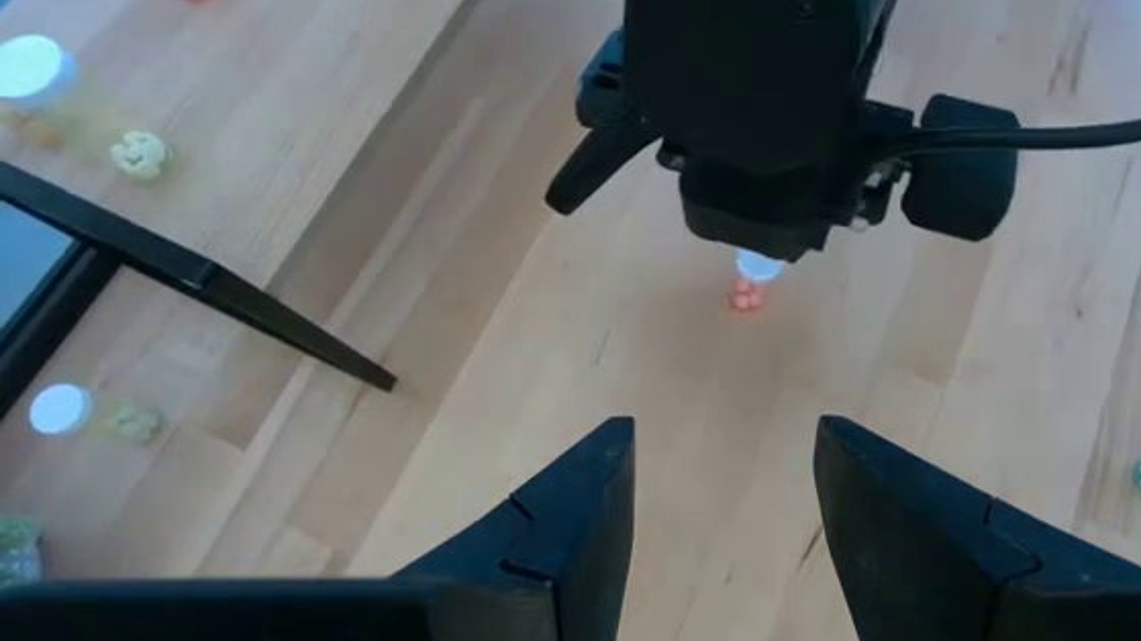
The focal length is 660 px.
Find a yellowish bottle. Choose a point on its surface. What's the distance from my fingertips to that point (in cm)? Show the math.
Where the fingertips would meet: pixel (720, 455), depth: about 11.0 cm
Yellowish bottle: pixel (52, 90), depth: about 23.7 cm
Ahead = object depth - fingertip depth = 23.7 - 11.0 = 12.7 cm
Right of the fingertips: about -23.0 cm
Down from the fingertips: about -10.9 cm
Distance = sqrt(ahead^2 + right^2 + down^2) = sqrt(12.7^2 + (-23.0)^2 + (-10.9)^2) = 28.4 cm
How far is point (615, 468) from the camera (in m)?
0.085
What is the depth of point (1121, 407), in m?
0.415
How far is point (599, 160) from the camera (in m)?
0.281
